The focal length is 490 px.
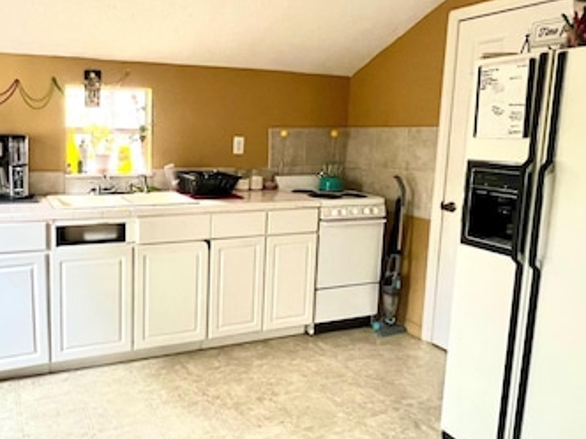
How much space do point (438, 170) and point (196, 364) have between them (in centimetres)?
192

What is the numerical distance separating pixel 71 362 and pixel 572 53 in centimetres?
267

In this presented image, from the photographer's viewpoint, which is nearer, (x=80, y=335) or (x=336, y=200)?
(x=80, y=335)

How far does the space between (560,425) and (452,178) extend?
5.36 feet

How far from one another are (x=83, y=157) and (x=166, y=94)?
2.37 feet

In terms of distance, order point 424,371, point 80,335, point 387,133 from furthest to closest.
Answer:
point 387,133 > point 424,371 > point 80,335

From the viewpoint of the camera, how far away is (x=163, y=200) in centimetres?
293

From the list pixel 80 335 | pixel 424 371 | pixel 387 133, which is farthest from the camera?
pixel 387 133

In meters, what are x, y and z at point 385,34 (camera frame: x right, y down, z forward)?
(0.59, -1.27, 3.51)

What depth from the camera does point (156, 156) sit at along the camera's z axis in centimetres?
331

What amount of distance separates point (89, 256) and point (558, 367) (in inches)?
82.9

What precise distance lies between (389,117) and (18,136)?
2517mm

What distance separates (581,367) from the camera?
1.89 meters

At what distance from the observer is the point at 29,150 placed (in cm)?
280

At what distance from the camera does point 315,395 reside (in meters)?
2.72

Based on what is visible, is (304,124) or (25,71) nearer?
(25,71)

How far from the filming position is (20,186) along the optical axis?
2635 millimetres

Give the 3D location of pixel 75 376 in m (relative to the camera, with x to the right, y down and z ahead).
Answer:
(-1.22, 0.87, 2.60)

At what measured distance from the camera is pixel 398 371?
3115mm

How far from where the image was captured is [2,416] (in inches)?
85.5

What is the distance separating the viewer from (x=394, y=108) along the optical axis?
367cm

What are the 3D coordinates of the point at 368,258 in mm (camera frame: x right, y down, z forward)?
(471, 256, 3587)

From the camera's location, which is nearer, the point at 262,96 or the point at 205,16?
the point at 205,16
